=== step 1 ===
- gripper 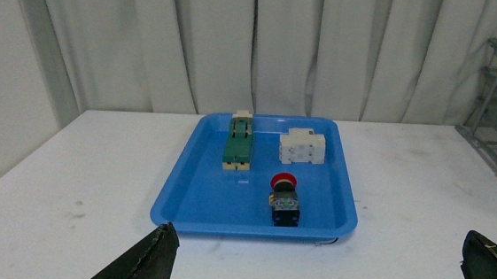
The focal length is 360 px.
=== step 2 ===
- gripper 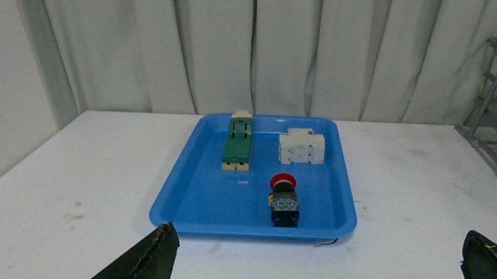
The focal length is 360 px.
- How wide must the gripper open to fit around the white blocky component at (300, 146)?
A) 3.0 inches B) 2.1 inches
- A) 3.0 inches
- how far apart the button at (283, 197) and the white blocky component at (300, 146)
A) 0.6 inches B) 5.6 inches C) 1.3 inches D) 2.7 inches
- B) 5.6 inches
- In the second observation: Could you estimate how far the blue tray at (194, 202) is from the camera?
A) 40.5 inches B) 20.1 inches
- B) 20.1 inches
